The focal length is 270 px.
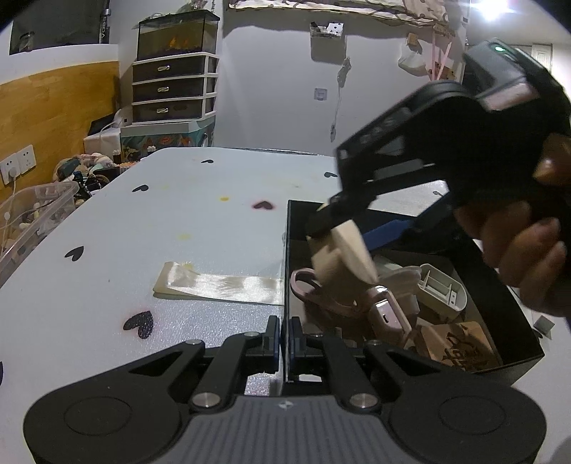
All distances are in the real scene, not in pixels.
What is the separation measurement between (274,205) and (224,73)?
0.987 meters

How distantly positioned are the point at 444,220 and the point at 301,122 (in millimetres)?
1107

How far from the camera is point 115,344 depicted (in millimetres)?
176

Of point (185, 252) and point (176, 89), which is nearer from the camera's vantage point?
point (185, 252)

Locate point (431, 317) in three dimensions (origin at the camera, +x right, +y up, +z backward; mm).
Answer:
(142, -55, -227)

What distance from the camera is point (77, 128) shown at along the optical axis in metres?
0.764

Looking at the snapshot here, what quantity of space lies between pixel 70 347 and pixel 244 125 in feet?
3.858

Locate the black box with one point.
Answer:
(514, 310)

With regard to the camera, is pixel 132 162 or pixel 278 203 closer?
pixel 278 203

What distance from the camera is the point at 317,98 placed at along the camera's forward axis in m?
1.016

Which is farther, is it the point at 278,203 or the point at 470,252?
the point at 278,203

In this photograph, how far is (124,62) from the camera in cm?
86.3

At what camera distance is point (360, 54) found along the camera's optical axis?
858 millimetres

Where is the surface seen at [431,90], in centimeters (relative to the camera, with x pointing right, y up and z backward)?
(6.8, 7.9, -9.1)

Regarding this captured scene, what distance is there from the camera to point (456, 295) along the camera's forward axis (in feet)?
0.772

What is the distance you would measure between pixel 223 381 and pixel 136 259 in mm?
243

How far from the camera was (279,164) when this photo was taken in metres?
0.521

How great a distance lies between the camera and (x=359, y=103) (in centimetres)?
100.8
